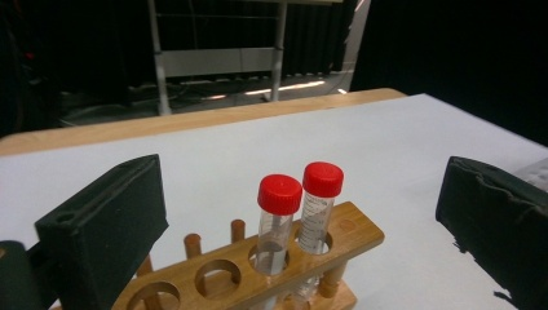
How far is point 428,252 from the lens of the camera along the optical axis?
10.80 inches

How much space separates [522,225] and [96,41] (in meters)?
1.765

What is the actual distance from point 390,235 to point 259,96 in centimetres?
192.4

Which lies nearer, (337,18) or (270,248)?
(270,248)

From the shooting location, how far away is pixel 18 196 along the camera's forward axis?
0.932 ft

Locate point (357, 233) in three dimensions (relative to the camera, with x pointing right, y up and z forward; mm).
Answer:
(52, -48, 175)

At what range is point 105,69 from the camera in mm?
1488

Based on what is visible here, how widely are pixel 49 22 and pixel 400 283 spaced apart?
6.516 feet

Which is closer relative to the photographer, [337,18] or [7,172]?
[7,172]

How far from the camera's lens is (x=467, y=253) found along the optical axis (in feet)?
0.911

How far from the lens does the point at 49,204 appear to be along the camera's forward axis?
0.917ft

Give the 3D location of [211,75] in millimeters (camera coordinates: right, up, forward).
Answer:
(-496, 631, 2207)

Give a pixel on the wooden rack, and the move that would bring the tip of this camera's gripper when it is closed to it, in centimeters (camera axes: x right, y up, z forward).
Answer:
(259, 277), offset (-1.7, -5.5, 3.0)

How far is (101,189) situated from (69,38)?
1.886m

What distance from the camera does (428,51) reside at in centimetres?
119.2

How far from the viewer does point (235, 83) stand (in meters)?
2.281

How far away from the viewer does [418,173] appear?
387 mm

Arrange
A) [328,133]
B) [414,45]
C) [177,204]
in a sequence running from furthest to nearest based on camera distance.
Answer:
[414,45]
[328,133]
[177,204]
